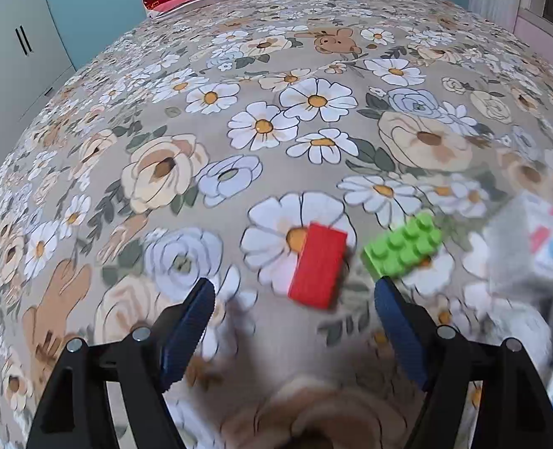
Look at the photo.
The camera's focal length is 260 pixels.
Query: Does this frame include the green brick? (Y/N)
Result: Y
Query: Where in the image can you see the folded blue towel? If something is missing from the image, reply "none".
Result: none
Query: Find a flowered bedspread and give the pixel. If something is missing from the image, reply "none".
Result: (252, 105)
Query: Can you see a red brick? (Y/N)
Result: Y
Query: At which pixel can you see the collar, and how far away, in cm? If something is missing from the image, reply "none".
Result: none
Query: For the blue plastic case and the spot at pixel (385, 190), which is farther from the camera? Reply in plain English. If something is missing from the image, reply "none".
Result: none
